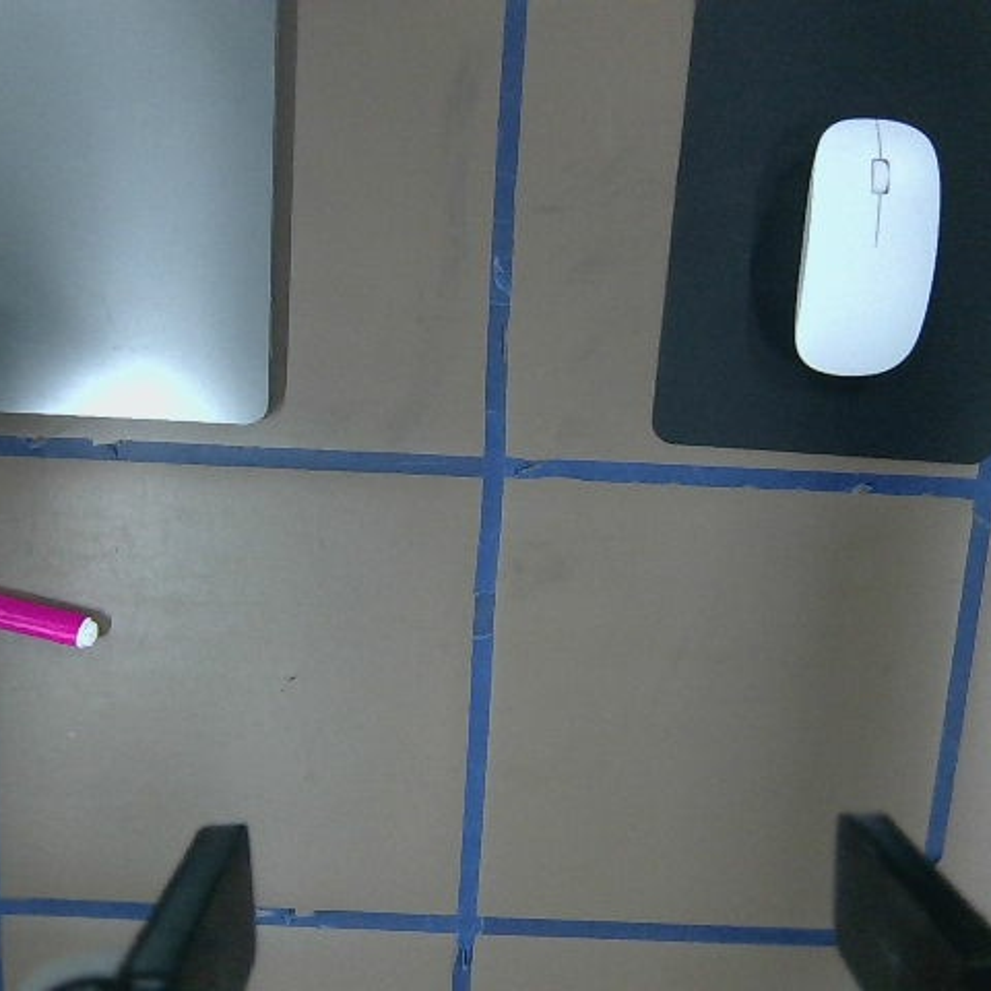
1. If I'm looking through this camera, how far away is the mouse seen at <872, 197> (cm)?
Roughly 41.8 centimetres
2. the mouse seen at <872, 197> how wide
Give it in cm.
Roughly 5.9 centimetres
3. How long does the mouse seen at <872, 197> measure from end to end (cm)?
Roughly 11.1 centimetres
